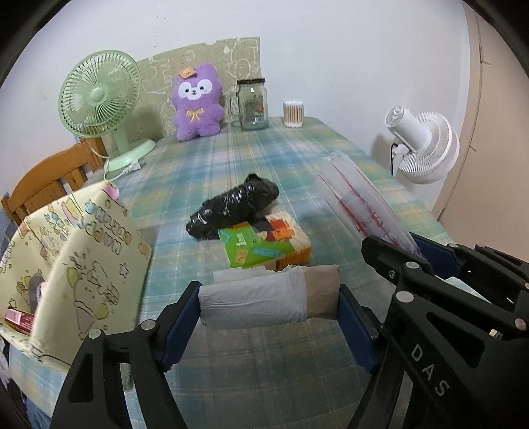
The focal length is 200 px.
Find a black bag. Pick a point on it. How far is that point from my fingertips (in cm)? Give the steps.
Where the fingertips would meet: pixel (266, 283), depth ≈ 13.1 cm
Black bag: pixel (235, 206), depth ≈ 19.1 cm
Ahead = object depth - fingertip depth = 19.1 - 13.1 = 6.0 cm
Right of the fingertips ≈ -2.9 cm
Down from the fingertips ≈ -5.8 cm
Total distance = √(ahead² + right² + down²) = √(6.0² + (-2.9)² + (-5.8)²) = 8.8 cm
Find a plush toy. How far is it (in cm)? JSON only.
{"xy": [199, 115], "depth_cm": 43.0}
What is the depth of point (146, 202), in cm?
27.4
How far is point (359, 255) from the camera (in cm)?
18.6
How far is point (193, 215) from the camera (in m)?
0.19
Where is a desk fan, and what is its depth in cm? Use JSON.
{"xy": [425, 148], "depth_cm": 47.0}
